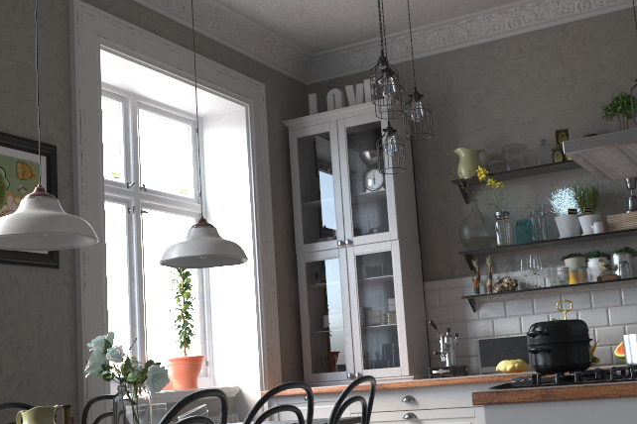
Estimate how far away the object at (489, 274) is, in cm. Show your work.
Edge pixels: (489, 256), (488, 293)
True size ≈ 25.0 cm
Size in the image = √((489 − 488)² + (293 − 256)²) = 37 px
Focal length ≈ 880 px
Depth = focal length × true size / size in the image = 880 × 25.0 / 37 = 594.6 cm
